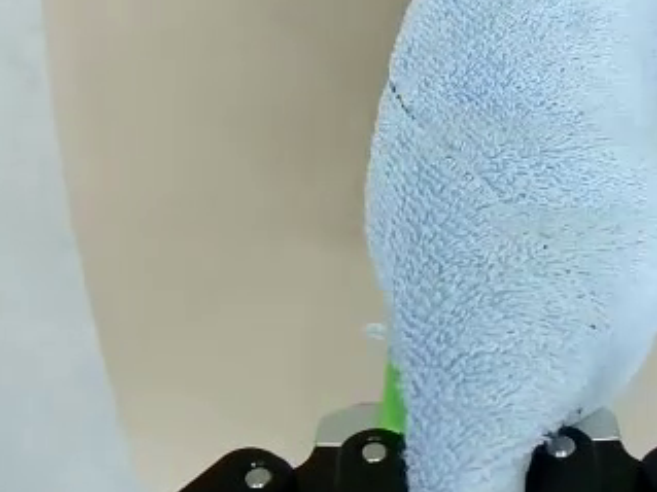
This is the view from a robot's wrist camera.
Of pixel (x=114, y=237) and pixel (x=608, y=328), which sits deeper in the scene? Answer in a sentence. Pixel (x=114, y=237) sits farther back.
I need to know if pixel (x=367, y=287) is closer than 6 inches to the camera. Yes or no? No
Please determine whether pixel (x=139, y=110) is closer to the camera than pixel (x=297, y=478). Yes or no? No
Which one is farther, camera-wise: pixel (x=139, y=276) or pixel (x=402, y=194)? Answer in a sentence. That's pixel (x=139, y=276).
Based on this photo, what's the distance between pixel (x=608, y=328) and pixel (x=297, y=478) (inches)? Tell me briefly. Somewhere around 2 inches.
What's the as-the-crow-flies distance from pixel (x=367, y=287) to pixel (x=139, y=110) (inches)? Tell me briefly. 5 inches
